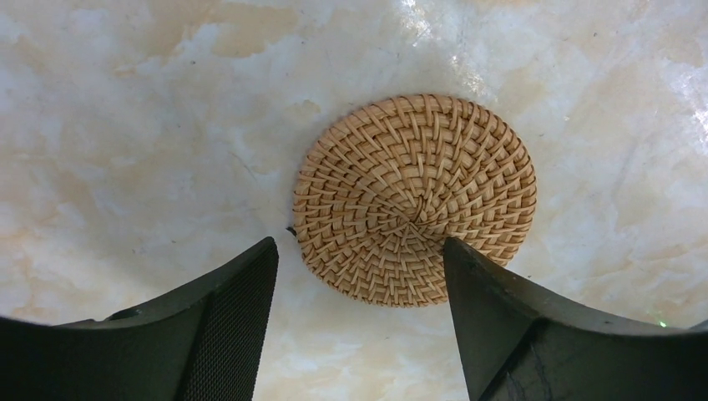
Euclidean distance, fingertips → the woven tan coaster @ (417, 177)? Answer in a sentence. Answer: It's 38 mm.
